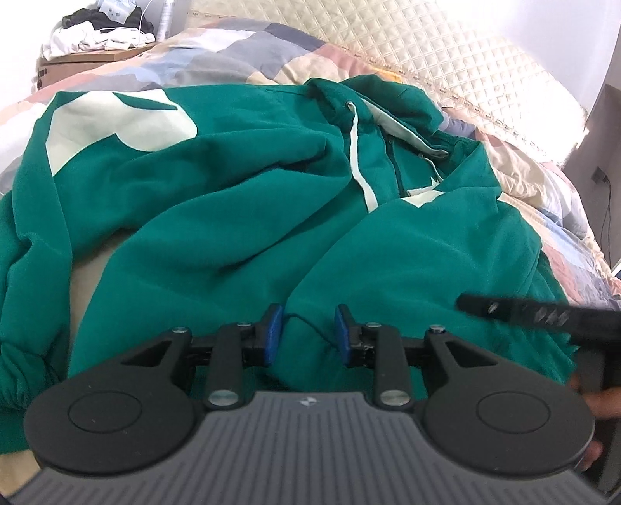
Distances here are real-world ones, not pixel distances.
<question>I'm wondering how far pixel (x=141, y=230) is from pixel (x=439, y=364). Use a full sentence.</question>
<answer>The distance from pixel (x=439, y=364) to pixel (x=141, y=230) is 17.4 centimetres.</answer>
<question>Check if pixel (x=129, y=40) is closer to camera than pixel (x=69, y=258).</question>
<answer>No.</answer>
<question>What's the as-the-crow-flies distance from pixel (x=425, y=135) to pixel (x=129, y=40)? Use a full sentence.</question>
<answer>distance from pixel (x=425, y=135) to pixel (x=129, y=40) is roughly 109.5 centimetres</answer>
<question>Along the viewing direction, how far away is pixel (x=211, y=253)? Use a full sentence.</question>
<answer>Looking through the camera, pixel (x=211, y=253) is about 18.6 centimetres away.</answer>
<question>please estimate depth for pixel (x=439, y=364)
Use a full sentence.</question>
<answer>Measured from the camera, pixel (x=439, y=364) is 7.5 centimetres away.</answer>
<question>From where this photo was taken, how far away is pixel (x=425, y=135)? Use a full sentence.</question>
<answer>Along the camera's viewing axis, pixel (x=425, y=135) is 53.2 centimetres out.</answer>
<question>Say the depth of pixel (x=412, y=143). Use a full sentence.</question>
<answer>From the lens, pixel (x=412, y=143) is about 51.5 centimetres away.</answer>
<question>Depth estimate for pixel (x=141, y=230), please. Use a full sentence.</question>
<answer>Seen from the camera, pixel (x=141, y=230) lies at a depth of 16.2 centimetres.</answer>
